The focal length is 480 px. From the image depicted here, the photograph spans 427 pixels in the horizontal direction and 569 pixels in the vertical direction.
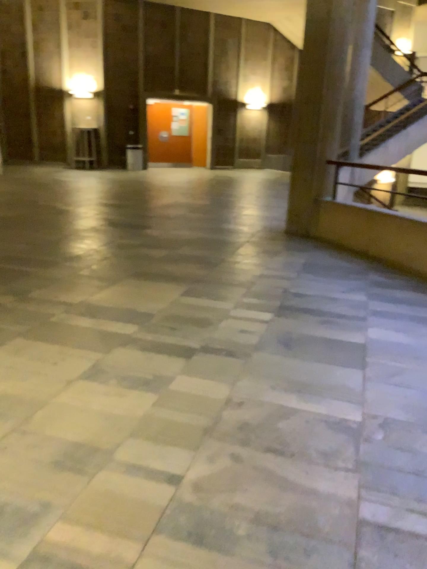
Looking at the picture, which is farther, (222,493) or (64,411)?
(64,411)

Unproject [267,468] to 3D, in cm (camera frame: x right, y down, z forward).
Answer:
(20, 71, 177)

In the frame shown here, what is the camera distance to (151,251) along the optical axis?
15.7ft

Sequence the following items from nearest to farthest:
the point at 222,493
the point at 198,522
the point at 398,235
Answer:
the point at 198,522, the point at 222,493, the point at 398,235

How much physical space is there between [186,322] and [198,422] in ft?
3.68

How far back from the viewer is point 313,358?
2.67 meters

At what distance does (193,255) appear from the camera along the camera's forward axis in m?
4.69

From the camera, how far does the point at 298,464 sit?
1804mm

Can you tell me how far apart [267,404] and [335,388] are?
390 millimetres

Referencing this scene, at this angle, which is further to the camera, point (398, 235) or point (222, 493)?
point (398, 235)

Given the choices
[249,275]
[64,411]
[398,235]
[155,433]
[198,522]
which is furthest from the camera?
[398,235]

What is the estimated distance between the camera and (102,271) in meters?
4.11

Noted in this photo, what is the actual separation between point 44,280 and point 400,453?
296 cm

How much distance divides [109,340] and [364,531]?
1756 millimetres

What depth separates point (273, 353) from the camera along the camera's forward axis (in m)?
2.71

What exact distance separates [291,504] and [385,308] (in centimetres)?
216

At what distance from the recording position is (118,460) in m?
1.80

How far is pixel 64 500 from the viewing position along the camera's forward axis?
160cm

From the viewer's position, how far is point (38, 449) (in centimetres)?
185

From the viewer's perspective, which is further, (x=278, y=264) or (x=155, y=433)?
(x=278, y=264)

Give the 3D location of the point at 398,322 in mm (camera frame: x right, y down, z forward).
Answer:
(1244, 296, 3205)

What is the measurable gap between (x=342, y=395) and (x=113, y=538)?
127 centimetres

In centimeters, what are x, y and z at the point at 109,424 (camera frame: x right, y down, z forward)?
(-44, 62, 201)
